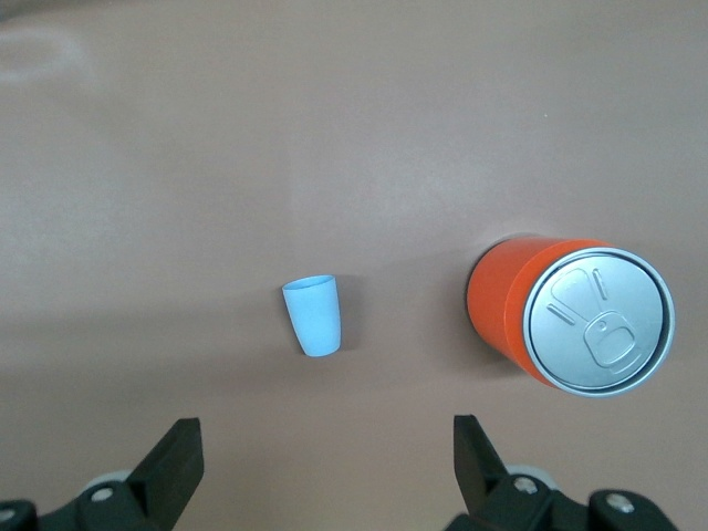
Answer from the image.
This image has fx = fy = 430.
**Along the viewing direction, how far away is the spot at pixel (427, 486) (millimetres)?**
691

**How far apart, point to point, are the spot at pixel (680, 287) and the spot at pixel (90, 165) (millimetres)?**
920

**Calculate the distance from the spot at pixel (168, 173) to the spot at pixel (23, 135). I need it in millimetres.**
223

